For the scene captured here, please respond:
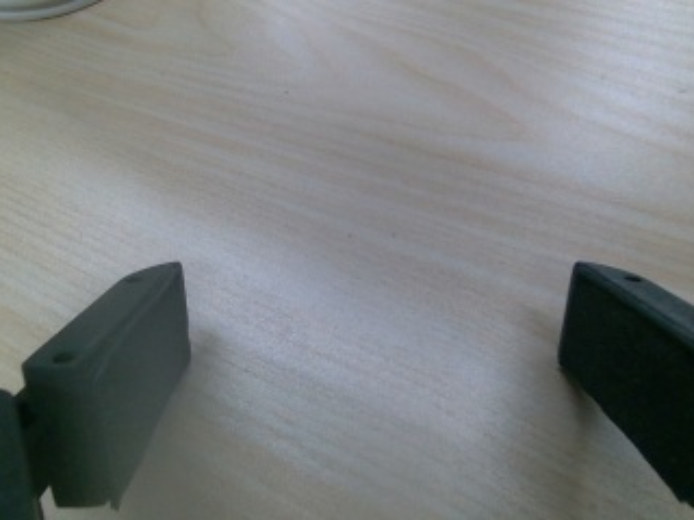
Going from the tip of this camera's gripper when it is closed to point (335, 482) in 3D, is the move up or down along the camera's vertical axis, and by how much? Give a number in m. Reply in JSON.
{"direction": "down", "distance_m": 0.033}

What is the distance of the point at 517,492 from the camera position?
0.286ft

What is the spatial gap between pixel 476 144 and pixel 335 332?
66 mm

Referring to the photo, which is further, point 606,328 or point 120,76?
point 120,76

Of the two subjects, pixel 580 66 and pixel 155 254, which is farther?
pixel 580 66

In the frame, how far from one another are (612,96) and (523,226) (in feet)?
0.187

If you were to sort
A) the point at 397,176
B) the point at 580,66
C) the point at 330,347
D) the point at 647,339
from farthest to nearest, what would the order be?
the point at 580,66, the point at 397,176, the point at 330,347, the point at 647,339

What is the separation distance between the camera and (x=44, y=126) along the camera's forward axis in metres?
0.130

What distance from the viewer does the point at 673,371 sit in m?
0.067

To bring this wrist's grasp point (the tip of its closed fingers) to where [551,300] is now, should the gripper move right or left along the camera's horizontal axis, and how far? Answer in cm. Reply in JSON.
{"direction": "right", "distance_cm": 4.0}

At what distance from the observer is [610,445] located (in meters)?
0.092

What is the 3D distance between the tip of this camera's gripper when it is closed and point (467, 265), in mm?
24

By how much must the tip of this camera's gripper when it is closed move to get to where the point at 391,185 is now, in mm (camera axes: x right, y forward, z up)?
(6, 9, 28)

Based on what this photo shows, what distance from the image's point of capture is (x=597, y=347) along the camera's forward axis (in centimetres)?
8.1

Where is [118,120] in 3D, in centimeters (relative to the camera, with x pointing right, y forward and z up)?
(-6.5, 13.1, 4.0)

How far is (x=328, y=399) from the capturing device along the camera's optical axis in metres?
0.095

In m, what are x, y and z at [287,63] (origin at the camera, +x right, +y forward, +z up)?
(-0.018, 0.144, 0.060)

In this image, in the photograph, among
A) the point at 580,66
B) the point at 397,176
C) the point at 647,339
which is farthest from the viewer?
the point at 580,66

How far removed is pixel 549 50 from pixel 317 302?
0.111m

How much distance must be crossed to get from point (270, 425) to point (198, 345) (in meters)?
0.023

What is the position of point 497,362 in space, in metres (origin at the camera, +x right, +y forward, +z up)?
(0.031, 0.099, -0.022)

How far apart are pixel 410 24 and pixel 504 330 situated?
10.6 centimetres

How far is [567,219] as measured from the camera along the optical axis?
117 millimetres

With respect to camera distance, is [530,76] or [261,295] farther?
[530,76]

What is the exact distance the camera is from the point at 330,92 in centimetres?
13.8

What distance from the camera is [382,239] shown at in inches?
4.47
